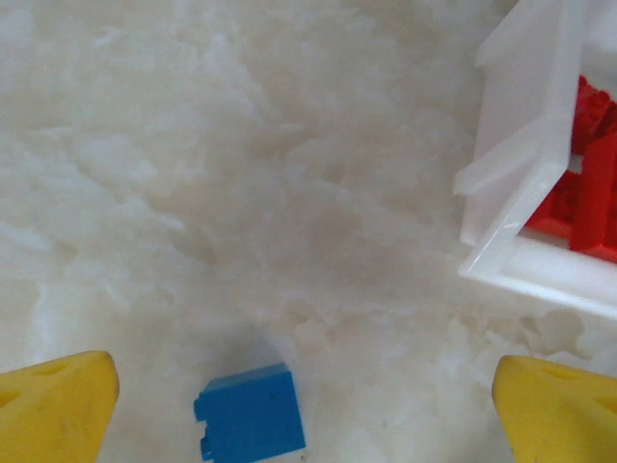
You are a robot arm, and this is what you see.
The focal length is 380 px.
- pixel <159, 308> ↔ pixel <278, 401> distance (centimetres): 8
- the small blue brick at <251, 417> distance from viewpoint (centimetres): 16
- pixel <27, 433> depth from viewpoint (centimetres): 7
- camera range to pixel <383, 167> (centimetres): 22
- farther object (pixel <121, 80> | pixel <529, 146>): pixel <121, 80>
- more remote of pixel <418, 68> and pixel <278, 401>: pixel <418, 68>
